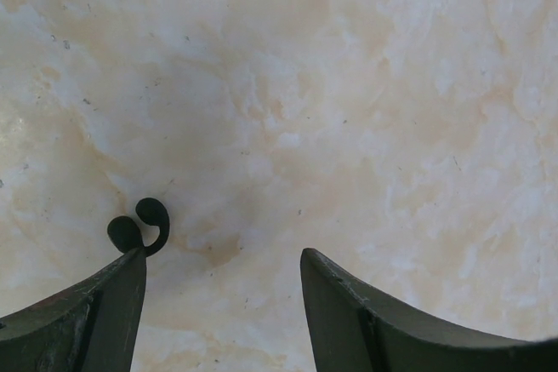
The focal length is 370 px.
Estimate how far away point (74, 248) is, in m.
0.16
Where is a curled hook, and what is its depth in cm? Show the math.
Location: (133, 230)
Opposite edges: (116, 248), (167, 213)
Span in the image = sqrt((167 - 116)^2 + (248 - 213)^2) = 62 px
Actual span ≈ 2.7 cm
Depth = focal length * actual span / span in the image = 370 * 2.7 / 62 = 16.1 cm
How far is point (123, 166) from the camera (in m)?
0.16
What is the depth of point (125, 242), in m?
0.16
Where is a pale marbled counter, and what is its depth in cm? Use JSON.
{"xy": [399, 126], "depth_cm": 21.2}
